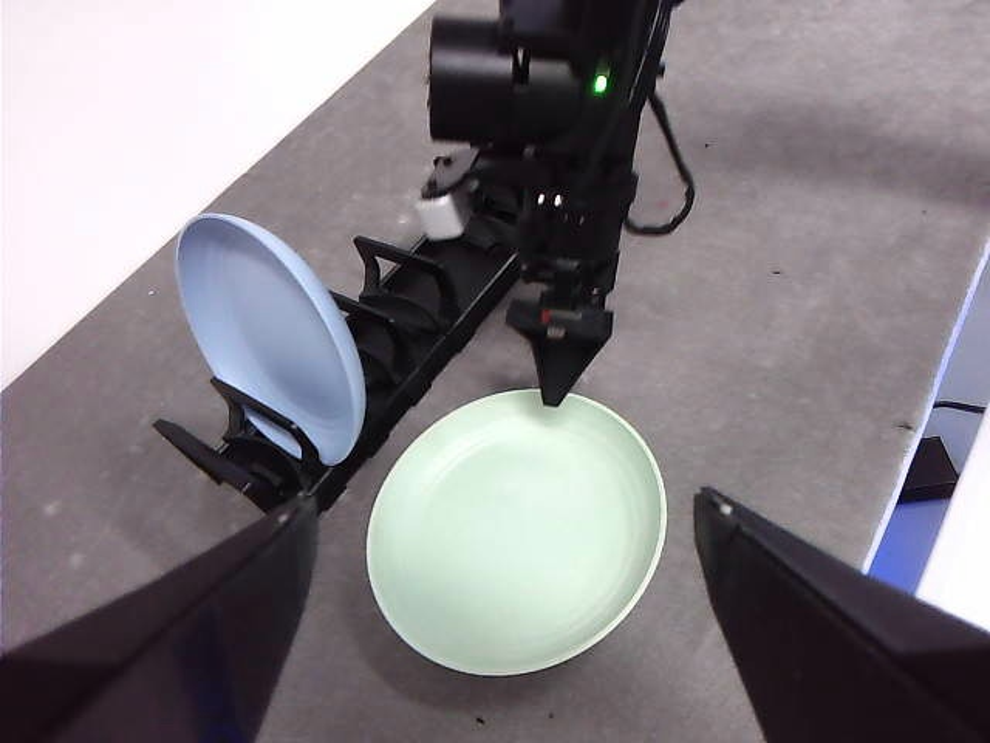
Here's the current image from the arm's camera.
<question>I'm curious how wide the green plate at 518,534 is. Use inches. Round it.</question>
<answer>About 8 in, judging by the image.</answer>
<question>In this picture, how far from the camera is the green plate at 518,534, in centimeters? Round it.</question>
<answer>It's roughly 47 cm from the lens.</answer>
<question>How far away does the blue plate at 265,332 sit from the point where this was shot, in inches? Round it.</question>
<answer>Estimated at 21 in.</answer>
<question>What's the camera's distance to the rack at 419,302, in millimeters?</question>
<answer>It's 624 mm away.</answer>
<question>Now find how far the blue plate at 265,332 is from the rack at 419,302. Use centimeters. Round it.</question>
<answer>The distance is about 14 cm.</answer>
